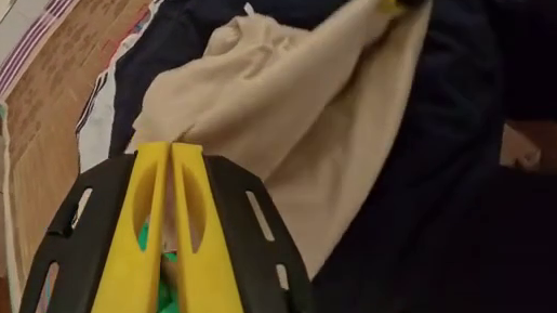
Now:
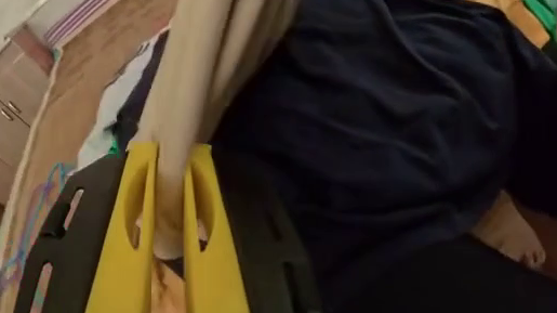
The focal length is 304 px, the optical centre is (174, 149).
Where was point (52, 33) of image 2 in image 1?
out of view
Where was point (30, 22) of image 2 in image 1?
out of view
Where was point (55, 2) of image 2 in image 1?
out of view
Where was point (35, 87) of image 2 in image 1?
out of view
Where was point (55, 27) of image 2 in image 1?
out of view
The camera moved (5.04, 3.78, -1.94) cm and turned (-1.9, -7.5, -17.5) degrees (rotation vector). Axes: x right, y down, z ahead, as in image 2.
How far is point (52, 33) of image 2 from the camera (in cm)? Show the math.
Match in image 1: out of view, so can't triangulate
Depth ~ 178.5 cm
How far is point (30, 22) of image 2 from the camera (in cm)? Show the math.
Match in image 1: out of view, so can't triangulate
Depth ~ 173.9 cm
